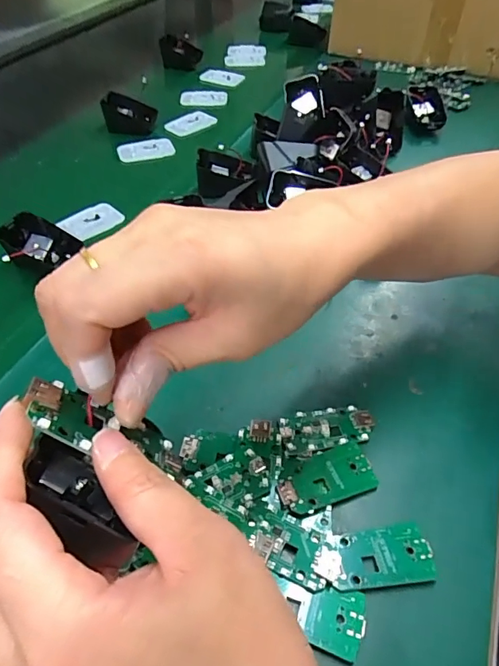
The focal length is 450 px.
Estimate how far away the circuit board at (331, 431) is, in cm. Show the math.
Opposite edges: (280, 437), (373, 422)
True size ~ 6.5 cm
Apparent size = sqrt((373 - 280)**2 + (437 - 422)**2) = 94 px
Depth = focal length * true size / apparent size = 450 * 6.5 / 94 = 31.1 cm
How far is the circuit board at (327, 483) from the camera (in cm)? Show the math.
Opposite edges: (278, 494), (368, 460)
True size ~ 6.0 cm
Apparent size = sqrt((368 - 278)**2 + (494 - 460)**2) = 96 px
Depth = focal length * true size / apparent size = 450 * 6.0 / 96 = 28.1 cm
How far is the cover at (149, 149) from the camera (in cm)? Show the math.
Opposite edges: (117, 155), (173, 146)
True size ~ 7.2 cm
Apparent size = sqrt((173 - 117)**2 + (155 - 146)**2) = 57 px
Depth = focal length * true size / apparent size = 450 * 7.2 / 57 = 56.8 cm
